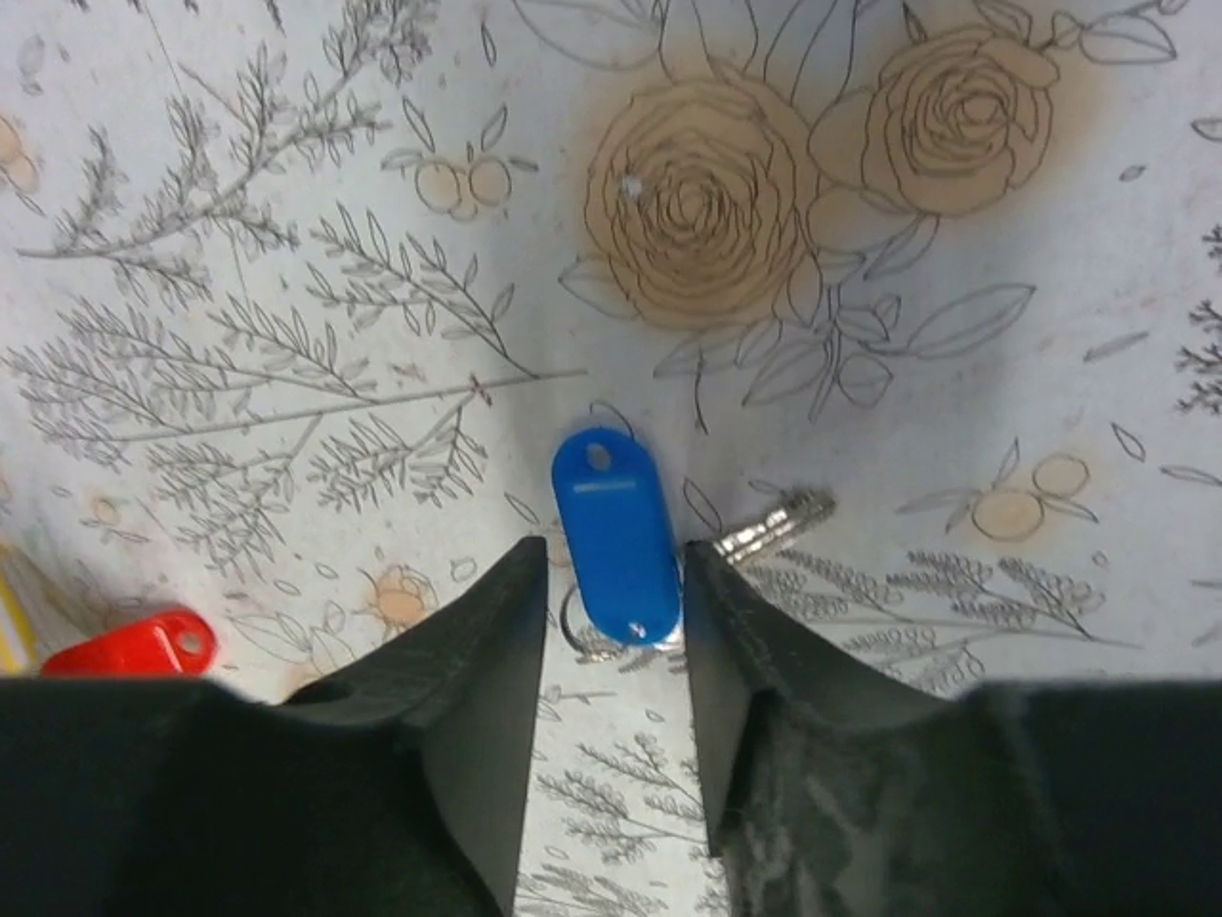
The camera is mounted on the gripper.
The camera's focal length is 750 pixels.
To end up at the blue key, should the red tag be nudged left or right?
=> Right.
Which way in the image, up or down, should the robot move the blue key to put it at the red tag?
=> Down.
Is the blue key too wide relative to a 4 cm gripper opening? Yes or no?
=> No.
